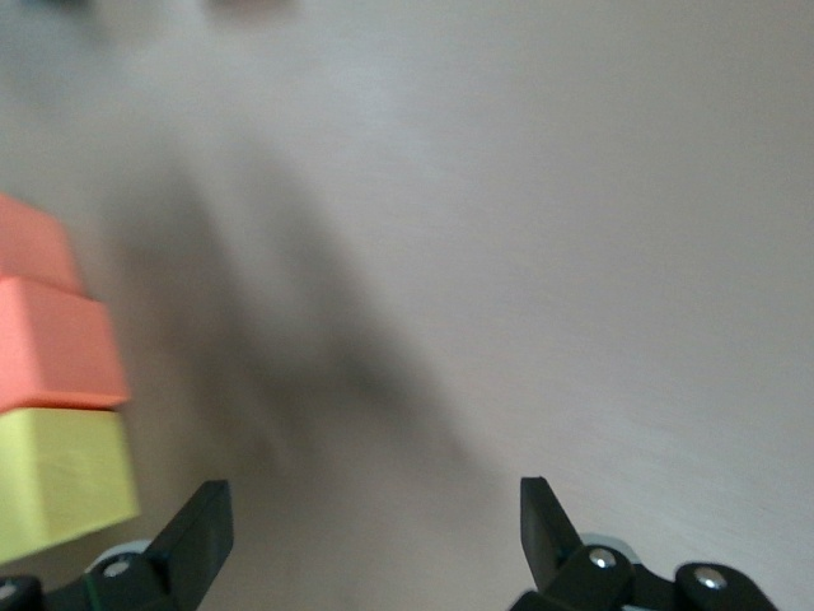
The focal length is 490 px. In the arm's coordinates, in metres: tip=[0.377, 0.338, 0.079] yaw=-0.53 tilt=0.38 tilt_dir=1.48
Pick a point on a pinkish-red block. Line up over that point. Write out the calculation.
Pinkish-red block: at (34, 251)
Going straight down, the gripper lands at: (415, 464)
Offset right in the picture ≈ -0.208 m
Offset up in the picture ≈ 0.115 m
Picture right, in the arm's axes = (cos(yaw), sin(yaw)) = (cos(-0.53), sin(-0.53)) = (0.863, -0.506)
Picture up, in the arm's axes = (-sin(yaw), cos(yaw)) = (0.506, 0.863)
Move = offset right × picture right + offset up × picture up = -0.208 × (0.863, -0.506) + 0.115 × (0.506, 0.863) = (-0.121, 0.204) m
Goal = tip + move = (0.377, 0.338) + (-0.121, 0.204) = (0.256, 0.542) m
Length of the move = √((-0.121)² + 0.204²) = 0.237 m
Lined up before moving (within 0.02 m)? 0.237 ≥ 0.02, so no
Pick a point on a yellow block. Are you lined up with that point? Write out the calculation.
Yellow block: at (66, 474)
Going straight down, the gripper lands at: (415, 464)
Offset right in the picture ≈ -0.157 m
Offset up in the picture ≈ -0.001 m
Picture right, in the arm's axes = (cos(yaw), sin(yaw)) = (cos(-0.53), sin(-0.53)) = (0.863, -0.506)
Picture up, in the arm's axes = (-sin(yaw), cos(yaw)) = (0.506, 0.863)
Move = offset right × picture right + offset up × picture up = -0.157 × (0.863, -0.506) + (-0.001) × (0.506, 0.863) = (-0.136, 0.079) m
Goal = tip + move = (0.377, 0.338) + (-0.136, 0.079) = (0.241, 0.417) m
Length of the move = √((-0.136)² + 0.079²) = 0.157 m
Lined up (within 0.02 m)? 0.157 ≥ 0.02, so no
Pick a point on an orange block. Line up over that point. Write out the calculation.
Orange block: at (57, 346)
Going straight down, the gripper lands at: (415, 464)
Offset right in the picture ≈ -0.172 m
Offset up in the picture ≈ 0.059 m
Picture right, in the arm's axes = (cos(yaw), sin(yaw)) = (cos(-0.53), sin(-0.53)) = (0.863, -0.506)
Picture up, in the arm's axes = (-sin(yaw), cos(yaw)) = (0.506, 0.863)
Move = offset right × picture right + offset up × picture up = -0.172 × (0.863, -0.506) + 0.059 × (0.506, 0.863) = (-0.119, 0.138) m
Goal = tip + move = (0.377, 0.338) + (-0.119, 0.138) = (0.258, 0.476) m
Length of the move = √((-0.119)² + 0.138²) = 0.182 m
Lined up before moving (within 0.02 m)? 0.182 ≥ 0.02, so no
